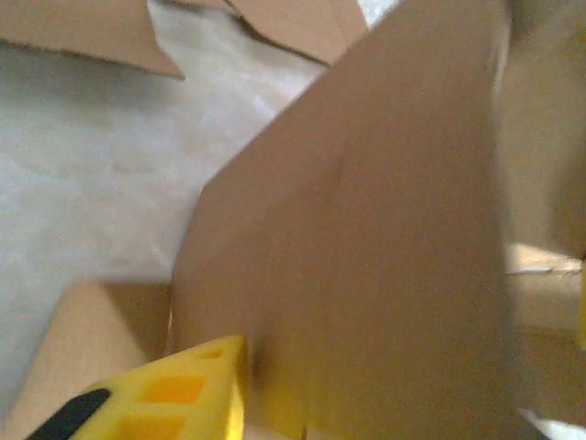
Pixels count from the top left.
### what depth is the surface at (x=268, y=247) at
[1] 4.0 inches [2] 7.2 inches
1

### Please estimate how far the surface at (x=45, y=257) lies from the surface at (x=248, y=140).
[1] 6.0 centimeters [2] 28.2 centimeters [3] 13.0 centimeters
3

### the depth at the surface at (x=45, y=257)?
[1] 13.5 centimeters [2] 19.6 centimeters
1

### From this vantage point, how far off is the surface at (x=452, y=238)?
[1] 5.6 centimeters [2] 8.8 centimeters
1

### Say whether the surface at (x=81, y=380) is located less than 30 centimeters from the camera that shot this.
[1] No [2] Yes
2

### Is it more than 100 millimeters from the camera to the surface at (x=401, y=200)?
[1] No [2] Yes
1

